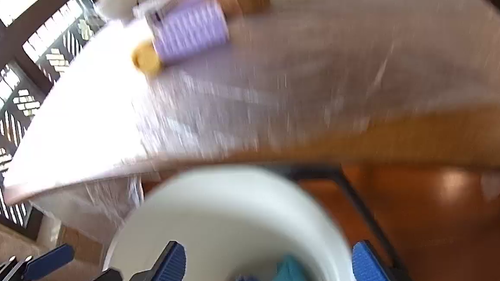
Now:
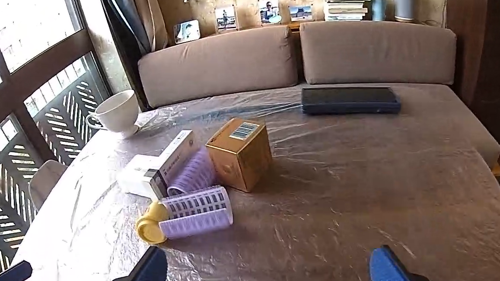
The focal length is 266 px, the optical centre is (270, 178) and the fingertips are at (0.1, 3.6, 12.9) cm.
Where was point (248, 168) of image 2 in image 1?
out of view
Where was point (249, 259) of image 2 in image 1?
[245, 60]
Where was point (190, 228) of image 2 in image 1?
[185, 44]
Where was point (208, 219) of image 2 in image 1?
[203, 29]
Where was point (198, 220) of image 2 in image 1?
[193, 32]
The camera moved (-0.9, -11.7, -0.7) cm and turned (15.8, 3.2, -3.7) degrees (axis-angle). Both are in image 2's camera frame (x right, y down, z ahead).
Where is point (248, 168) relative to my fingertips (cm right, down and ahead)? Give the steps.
In image 1: out of view, so can't triangulate
Depth ≈ 28.5 cm
Right of the camera = (x − centre x) × depth / focal length = (248 − 270) × 28.5 / 266 = -2.4 cm
Down from the camera = (y − centre y) × depth / focal length = (168 − 178) × 28.5 / 266 = -1.1 cm
Offset = (right, down, depth) − fingertips = (-2.4, -1.1, 28.5) − (0.1, 3.6, 12.9) = (-2.5, -4.7, 15.6) cm
Is that point where the fingertips would close? no
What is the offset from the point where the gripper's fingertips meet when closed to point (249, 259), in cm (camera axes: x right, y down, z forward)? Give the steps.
In image 1: (245, 60)
Lens distortion: too large to triangulate
Depth ≈ 23.7 cm
Right of the camera ≈ -2.0 cm
Down from the camera ≈ 7.4 cm
Offset = (right, down, depth) − fingertips = (-2.0, 7.4, 23.7) − (0.1, 3.6, 12.9) = (-2.1, 3.8, 10.8) cm
Is that point where the fingertips would close? no
